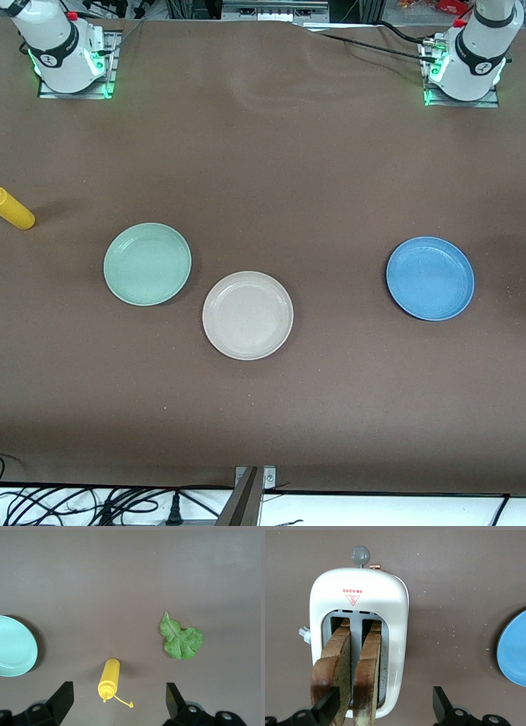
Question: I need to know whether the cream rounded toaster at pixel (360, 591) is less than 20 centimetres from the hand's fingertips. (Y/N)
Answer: Y.

